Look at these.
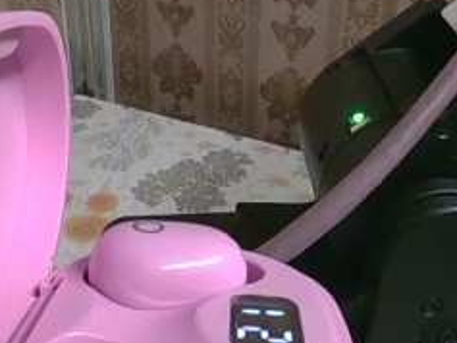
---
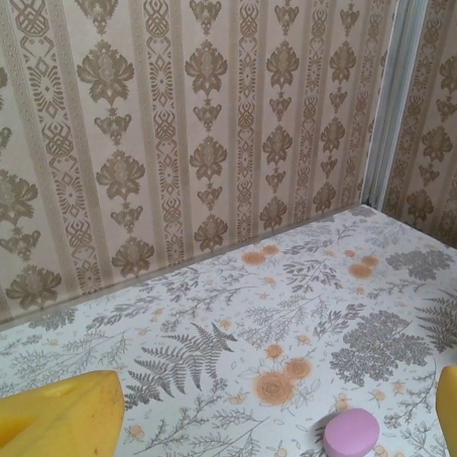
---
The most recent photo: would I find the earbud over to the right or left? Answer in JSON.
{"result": "right"}

